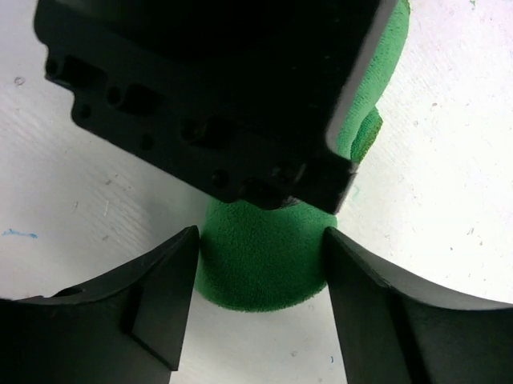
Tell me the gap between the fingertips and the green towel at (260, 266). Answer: Around 0.018 m.
